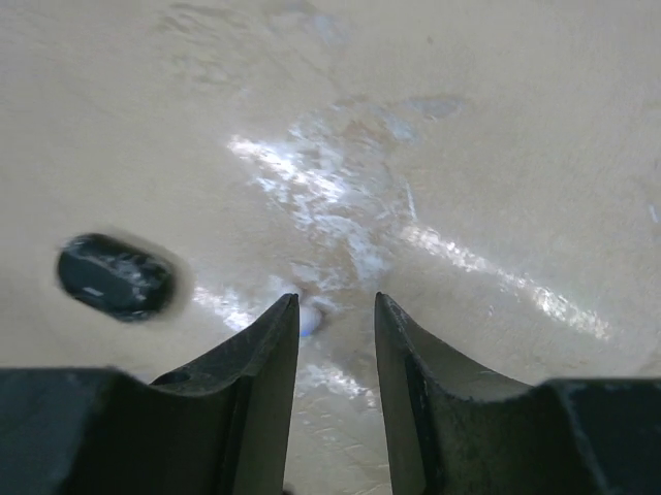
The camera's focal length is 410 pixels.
**dist the tiny whitish earbud near column 310, row 323 to the dark earbud near column 114, row 276?**
Measured point to point, the tiny whitish earbud near column 310, row 323 and the dark earbud near column 114, row 276 are 4.1 inches apart.

**Exceeds 3.6 inches in width: the dark earbud near column 114, row 276?**
no

**The dark earbud near column 114, row 276 — how long is it?**
The real-world length of the dark earbud near column 114, row 276 comes to approximately 2.5 inches.

**What depth does the camera see the tiny whitish earbud near column 310, row 323 at?**
Relative to the camera, the tiny whitish earbud near column 310, row 323 sits at a depth of 8.5 inches.

**I'd like the distance from the camera to the dark earbud near column 114, row 276.**
The dark earbud near column 114, row 276 appears at a camera distance of 8.2 inches.

